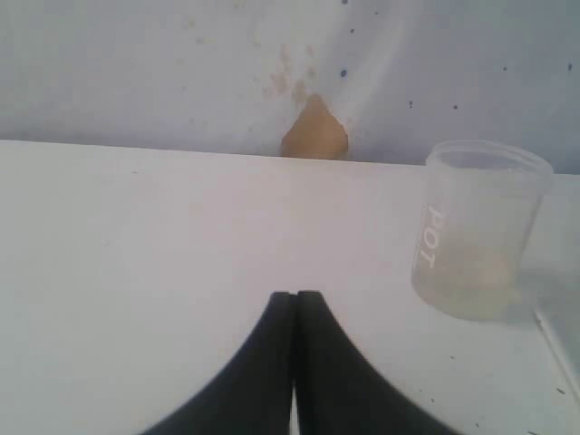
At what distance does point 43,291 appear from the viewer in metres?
0.400

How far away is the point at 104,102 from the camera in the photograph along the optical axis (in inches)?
26.32

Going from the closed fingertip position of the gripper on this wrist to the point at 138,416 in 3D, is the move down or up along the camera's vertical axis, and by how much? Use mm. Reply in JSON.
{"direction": "down", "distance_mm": 117}

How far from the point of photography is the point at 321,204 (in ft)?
1.826

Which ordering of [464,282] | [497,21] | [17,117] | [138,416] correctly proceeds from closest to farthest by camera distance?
[138,416] → [464,282] → [497,21] → [17,117]

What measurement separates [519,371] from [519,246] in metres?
0.098

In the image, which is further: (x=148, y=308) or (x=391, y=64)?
(x=391, y=64)

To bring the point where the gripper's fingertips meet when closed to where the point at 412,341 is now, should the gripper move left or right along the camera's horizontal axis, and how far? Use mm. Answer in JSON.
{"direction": "right", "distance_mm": 100}

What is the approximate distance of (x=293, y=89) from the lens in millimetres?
645

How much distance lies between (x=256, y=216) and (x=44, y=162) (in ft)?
1.039

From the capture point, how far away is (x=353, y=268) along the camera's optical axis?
1.459ft

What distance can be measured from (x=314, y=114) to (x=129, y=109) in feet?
0.911

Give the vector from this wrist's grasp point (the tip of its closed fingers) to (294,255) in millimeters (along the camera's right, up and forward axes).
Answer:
(5, -28, 339)

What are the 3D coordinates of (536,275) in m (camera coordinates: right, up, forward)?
(0.246, -0.078, 0.447)

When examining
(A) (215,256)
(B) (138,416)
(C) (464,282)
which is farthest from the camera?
(A) (215,256)

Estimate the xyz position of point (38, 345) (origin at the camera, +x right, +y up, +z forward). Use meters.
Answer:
(-0.195, -0.116, 0.353)

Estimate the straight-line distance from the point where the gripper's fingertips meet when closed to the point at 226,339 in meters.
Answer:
0.259

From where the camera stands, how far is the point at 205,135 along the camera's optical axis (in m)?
0.696

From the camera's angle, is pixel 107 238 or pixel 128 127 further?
pixel 128 127

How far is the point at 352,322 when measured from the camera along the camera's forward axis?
0.382m

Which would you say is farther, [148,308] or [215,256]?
[215,256]

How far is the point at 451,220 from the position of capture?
365mm

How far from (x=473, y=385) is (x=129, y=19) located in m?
0.571

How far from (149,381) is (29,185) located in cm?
35.0

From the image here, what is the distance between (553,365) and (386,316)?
130mm

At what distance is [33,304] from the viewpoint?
0.387 meters

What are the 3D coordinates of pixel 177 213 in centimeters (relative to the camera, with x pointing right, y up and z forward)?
(-12.9, -1.9, 51.8)
